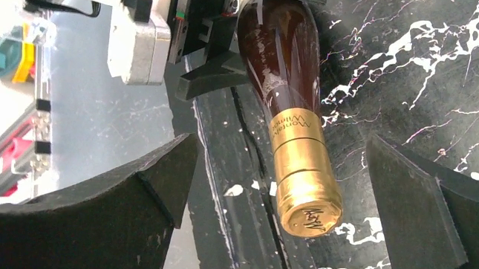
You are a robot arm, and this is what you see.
1. Does the gripper have to shift right to be in line with the gold cap at x=307, y=190, which stays put?
a. Yes
b. No
a.
2. Suppose the amber bottle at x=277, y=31 doesn't move. Would the gold cap at x=307, y=190 have to travel farther from the camera or closer to the camera to reach it?
a. closer
b. farther
b.
3. When the amber bottle is moved to the gold cap at x=307, y=190, is the motion up or down in the image?
a. up
b. down
b.
